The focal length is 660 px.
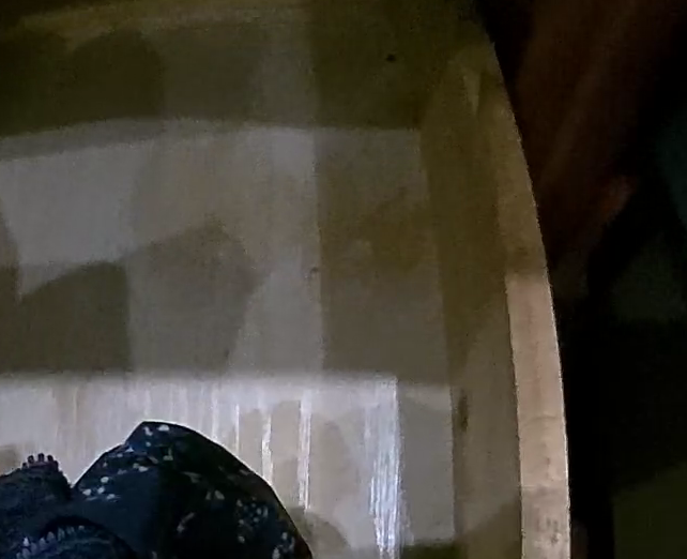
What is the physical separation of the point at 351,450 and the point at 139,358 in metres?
0.08

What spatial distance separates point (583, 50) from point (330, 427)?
135mm

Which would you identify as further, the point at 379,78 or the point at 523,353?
the point at 379,78

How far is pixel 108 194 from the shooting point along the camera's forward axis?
0.788ft

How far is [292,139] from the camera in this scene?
0.819ft

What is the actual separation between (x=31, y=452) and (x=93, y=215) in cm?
9.2

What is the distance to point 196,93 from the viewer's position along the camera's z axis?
25.9 centimetres

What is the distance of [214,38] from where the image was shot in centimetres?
27.2

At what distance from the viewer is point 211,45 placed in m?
0.27

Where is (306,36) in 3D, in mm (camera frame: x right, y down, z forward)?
(-10, -105, 272)

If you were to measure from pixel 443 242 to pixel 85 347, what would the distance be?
12.9 centimetres

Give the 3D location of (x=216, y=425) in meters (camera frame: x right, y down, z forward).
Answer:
(-0.040, 0.047, 0.204)

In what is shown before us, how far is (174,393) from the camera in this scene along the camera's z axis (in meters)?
0.21

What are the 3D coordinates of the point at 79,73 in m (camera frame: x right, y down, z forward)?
(-0.107, -0.096, 0.266)

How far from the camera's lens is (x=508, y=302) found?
155 mm

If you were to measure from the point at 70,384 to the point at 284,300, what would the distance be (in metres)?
0.08

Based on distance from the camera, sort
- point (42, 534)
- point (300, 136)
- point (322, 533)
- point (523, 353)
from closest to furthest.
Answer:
point (42, 534) < point (523, 353) < point (322, 533) < point (300, 136)

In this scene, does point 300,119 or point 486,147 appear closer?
point 486,147

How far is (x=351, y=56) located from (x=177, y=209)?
0.326ft

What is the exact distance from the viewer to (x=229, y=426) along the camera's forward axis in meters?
0.20

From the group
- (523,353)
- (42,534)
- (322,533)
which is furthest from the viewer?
(322,533)

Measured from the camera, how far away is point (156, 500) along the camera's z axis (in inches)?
3.40

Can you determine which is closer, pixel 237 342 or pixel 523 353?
pixel 523 353
